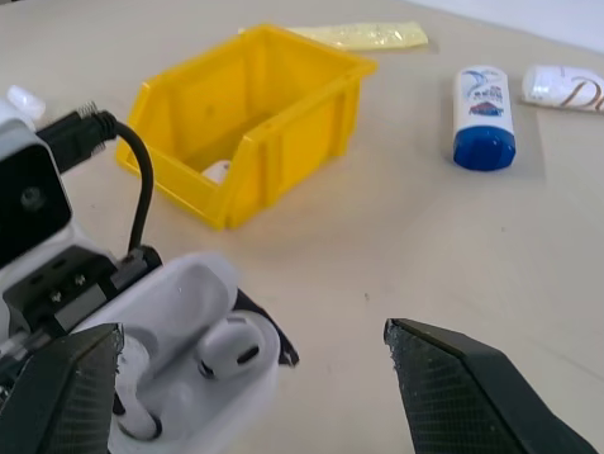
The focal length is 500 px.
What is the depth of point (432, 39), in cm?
57.2
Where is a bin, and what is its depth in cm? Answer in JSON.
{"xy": [267, 102], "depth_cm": 46.5}
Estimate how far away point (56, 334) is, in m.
0.167
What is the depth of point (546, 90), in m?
0.462
